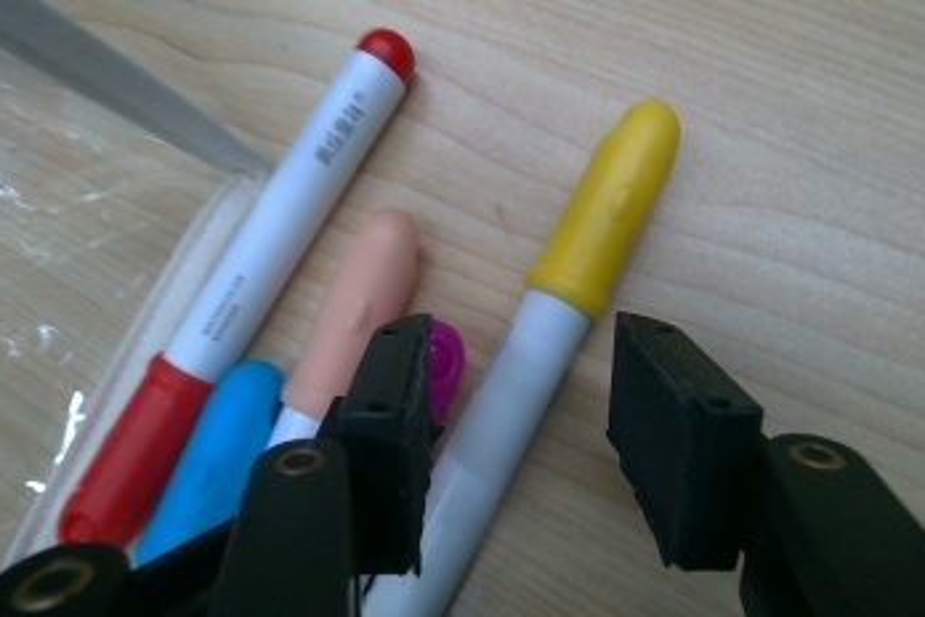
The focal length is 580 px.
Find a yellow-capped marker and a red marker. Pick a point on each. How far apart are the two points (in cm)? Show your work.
Yellow-capped marker: at (607, 200), depth ≈ 11.5 cm
Red marker: at (293, 171), depth ≈ 12.8 cm
Difference in the image plane ≈ 6.7 cm
Depth difference = 12.8 − 11.5 = 1.3 cm
Straight-line distance = √(difference in the image plane² + depth difference²) = √(6.7² + 1.3²) = 6.8 cm
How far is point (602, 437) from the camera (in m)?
0.122
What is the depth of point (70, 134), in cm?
15.7
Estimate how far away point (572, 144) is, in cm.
13.4
